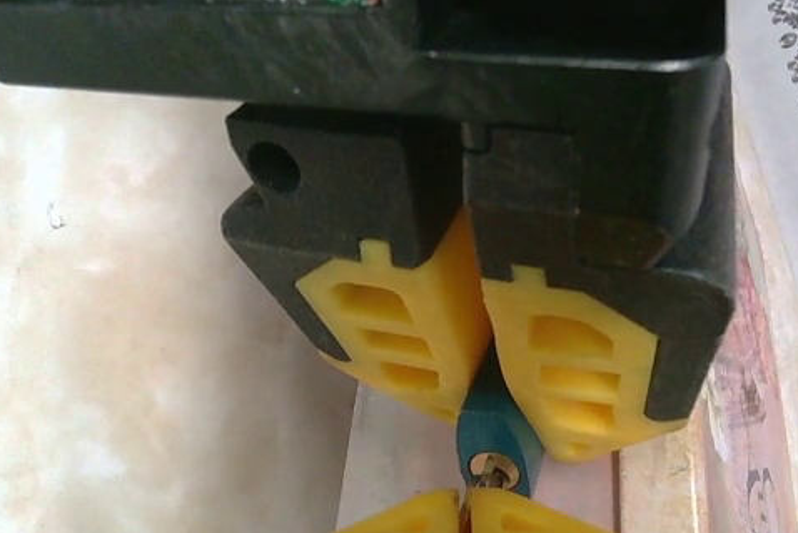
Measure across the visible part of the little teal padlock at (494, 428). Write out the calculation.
Actual size ≈ 1.2 cm
Endpoints: (456, 448), (523, 414)
Apparent size = √((523 − 456)² + (448 − 414)²) = 75 px
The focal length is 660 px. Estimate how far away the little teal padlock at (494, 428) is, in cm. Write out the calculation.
Distance from the camera = focal length × actual size ÷ apparent size = 660 × 1.2 ÷ 75 = 10.6 cm
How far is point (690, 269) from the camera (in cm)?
6.0
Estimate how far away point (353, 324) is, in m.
0.089
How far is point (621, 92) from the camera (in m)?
0.047
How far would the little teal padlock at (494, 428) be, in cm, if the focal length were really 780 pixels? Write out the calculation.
Distance from the camera = focal length × actual size ÷ apparent size = 780 × 1.2 ÷ 75 = 12.5 cm
